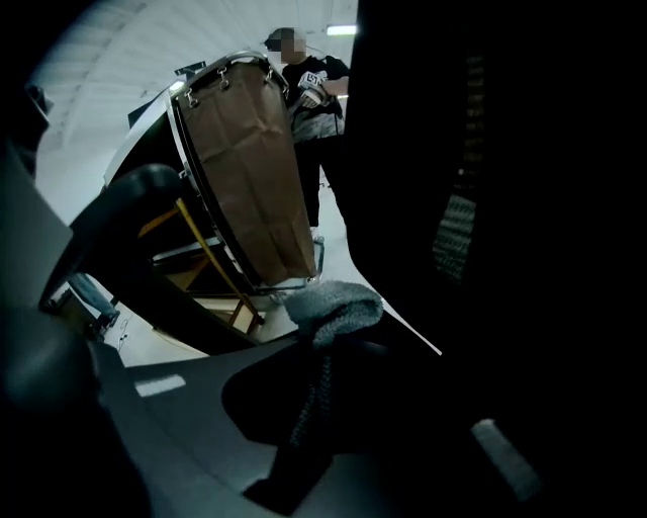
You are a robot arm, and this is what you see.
[request] Would the brown bag cart near (243,171) be more than 20 centimeters from the camera in this shot? Return a boolean.
[reply] true
[request] farther from camera: pixel (320,320) than pixel (203,190)? Return a boolean.
[reply] false
[request] What depth would a depth sensor at the camera report for pixel (201,183)?
[reply] approx. 42.4 centimeters
[request] How far from the camera would you say pixel (212,165) is?
[reply] approx. 40.0 centimeters
[request] At what distance from the camera does pixel (310,275) appear?
[reply] approx. 75.2 centimeters
[request] Give an estimate of the distance between pixel (201,183) and the brown bag cart near (243,171).
[reply] approx. 16.3 centimeters
